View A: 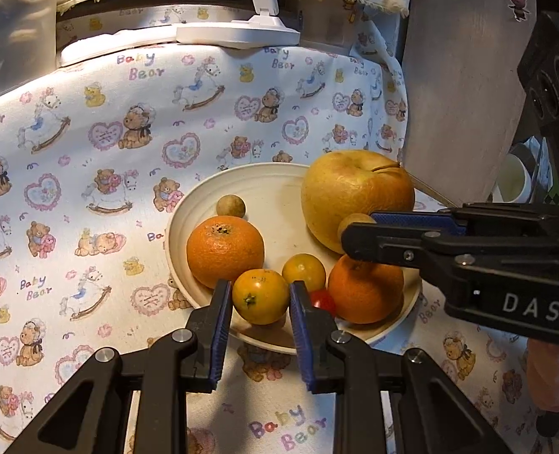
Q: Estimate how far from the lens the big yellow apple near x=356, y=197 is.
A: The depth is 156 millimetres.
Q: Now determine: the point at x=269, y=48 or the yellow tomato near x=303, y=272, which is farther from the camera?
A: The point at x=269, y=48 is further.
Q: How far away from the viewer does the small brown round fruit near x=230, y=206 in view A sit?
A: 206 millimetres, roughly.
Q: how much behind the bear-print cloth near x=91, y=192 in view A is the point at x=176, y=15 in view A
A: It's 30 millimetres deeper.
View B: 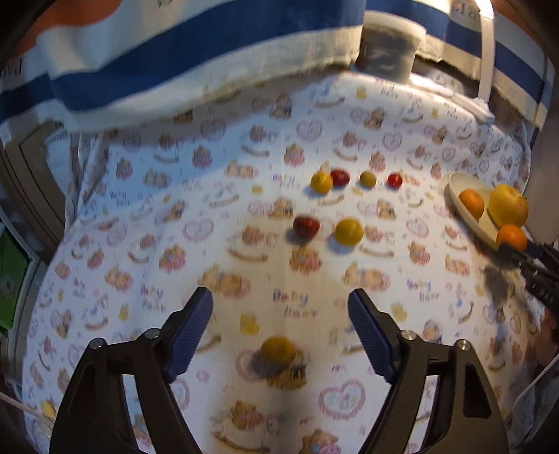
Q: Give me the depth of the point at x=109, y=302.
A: Around 169 millimetres.
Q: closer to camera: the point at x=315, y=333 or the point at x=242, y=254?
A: The point at x=315, y=333, it seems.
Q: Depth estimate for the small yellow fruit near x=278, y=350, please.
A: That's 127 millimetres.
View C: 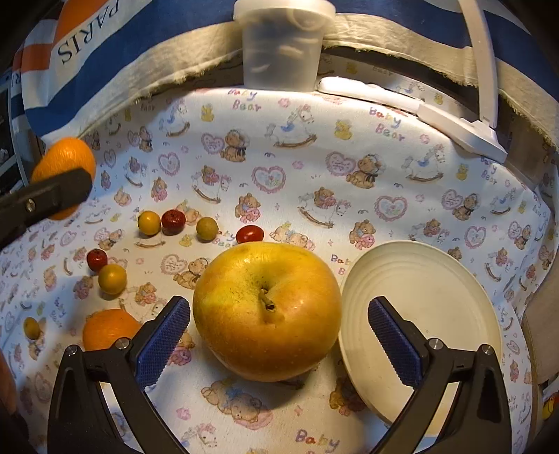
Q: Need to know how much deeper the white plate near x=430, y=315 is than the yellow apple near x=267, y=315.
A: The white plate near x=430, y=315 sits 71 millimetres further back.
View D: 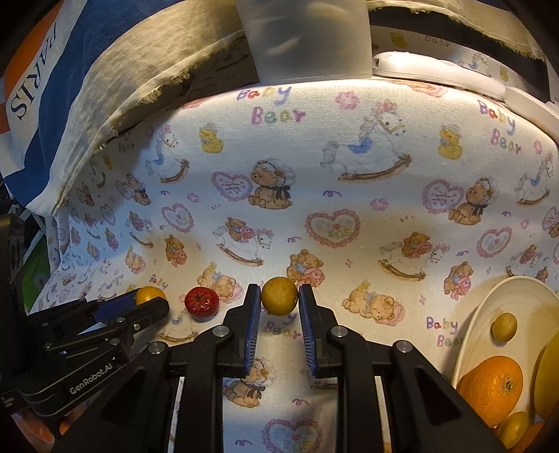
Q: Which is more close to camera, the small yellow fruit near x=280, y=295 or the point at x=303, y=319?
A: The nearer one is the point at x=303, y=319.
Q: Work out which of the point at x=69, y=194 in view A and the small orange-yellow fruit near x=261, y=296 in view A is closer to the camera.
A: The small orange-yellow fruit near x=261, y=296 in view A is nearer.
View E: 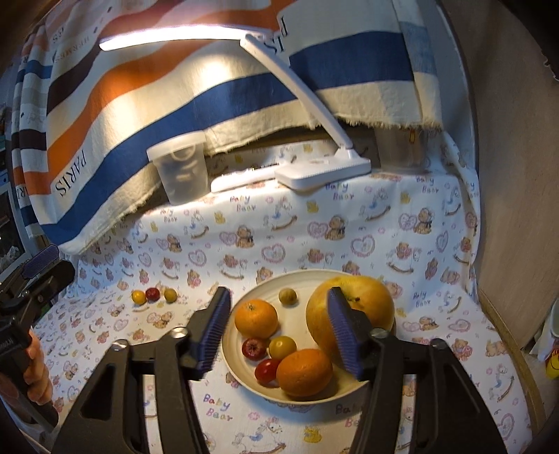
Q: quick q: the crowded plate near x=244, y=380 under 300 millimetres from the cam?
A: Yes
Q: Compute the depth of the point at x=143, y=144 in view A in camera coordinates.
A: 184 millimetres or so.
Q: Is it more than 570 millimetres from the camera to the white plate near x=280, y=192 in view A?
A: No
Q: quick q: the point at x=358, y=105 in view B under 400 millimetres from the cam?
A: Yes
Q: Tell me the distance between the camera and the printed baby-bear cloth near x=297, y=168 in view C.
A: Around 203 millimetres.
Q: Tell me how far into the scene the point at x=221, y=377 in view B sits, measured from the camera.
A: Estimated at 130 millimetres.
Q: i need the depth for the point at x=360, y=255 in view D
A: The depth is 145 millimetres.
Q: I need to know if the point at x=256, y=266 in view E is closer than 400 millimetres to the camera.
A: Yes
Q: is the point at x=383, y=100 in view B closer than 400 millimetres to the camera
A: Yes
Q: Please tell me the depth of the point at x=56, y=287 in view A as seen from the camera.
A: 141 millimetres.
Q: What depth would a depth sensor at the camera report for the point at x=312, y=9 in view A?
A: Roughly 233 millimetres.
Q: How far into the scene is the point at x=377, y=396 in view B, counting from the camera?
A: 116 millimetres from the camera.
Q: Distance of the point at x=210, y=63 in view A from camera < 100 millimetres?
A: No
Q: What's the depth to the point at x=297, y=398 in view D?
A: Depth: 107 millimetres.
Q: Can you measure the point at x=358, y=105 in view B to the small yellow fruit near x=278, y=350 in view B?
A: About 290 millimetres, straight-line.
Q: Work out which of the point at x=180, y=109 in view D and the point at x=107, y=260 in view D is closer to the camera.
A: The point at x=180, y=109 in view D is in front.
